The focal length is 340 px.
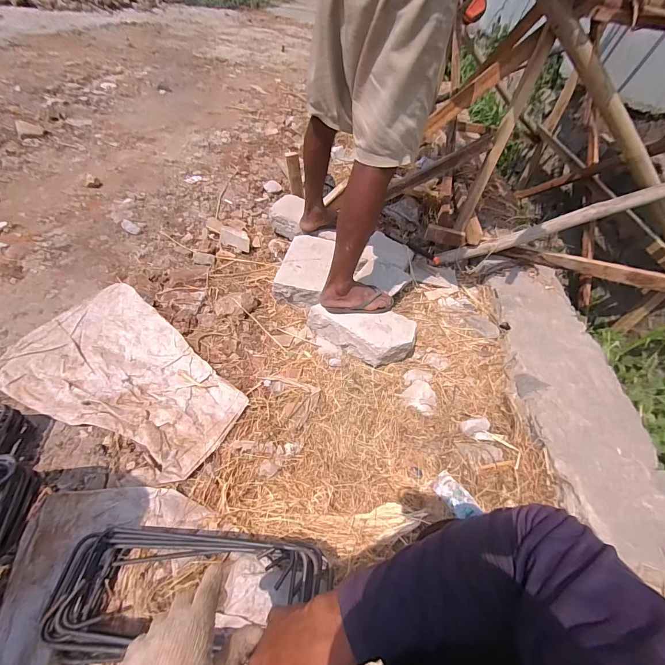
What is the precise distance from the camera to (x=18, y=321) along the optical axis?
1.055 metres

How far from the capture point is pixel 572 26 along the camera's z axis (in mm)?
1079

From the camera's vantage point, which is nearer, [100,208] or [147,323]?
[147,323]

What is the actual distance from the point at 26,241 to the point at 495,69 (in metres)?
1.913

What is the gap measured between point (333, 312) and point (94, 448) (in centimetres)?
72.3

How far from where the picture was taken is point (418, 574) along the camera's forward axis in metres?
0.297

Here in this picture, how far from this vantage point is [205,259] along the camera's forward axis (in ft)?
4.354

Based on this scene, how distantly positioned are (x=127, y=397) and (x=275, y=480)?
449 millimetres

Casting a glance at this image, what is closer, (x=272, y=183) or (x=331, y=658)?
(x=331, y=658)

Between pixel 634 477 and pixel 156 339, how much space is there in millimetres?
1343

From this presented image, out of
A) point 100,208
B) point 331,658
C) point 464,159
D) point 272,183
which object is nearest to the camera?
point 331,658

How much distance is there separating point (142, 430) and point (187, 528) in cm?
26.4

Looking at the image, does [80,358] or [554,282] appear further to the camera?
[554,282]

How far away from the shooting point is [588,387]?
1.064m

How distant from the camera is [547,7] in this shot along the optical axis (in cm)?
109.5

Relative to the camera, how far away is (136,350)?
0.995m

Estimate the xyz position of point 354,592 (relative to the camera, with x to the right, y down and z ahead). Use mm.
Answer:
(20, 231, 300)

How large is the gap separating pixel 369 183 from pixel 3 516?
961 mm

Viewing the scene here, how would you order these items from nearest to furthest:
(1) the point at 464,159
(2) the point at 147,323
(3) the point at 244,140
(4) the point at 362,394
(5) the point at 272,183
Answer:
(4) the point at 362,394 → (2) the point at 147,323 → (1) the point at 464,159 → (5) the point at 272,183 → (3) the point at 244,140

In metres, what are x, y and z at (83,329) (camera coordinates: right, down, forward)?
(-0.766, -0.008, 1.040)

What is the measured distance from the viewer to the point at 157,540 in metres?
0.631

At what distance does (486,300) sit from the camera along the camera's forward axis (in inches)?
53.90

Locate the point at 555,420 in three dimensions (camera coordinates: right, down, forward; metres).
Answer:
(0.620, 0.244, 0.942)
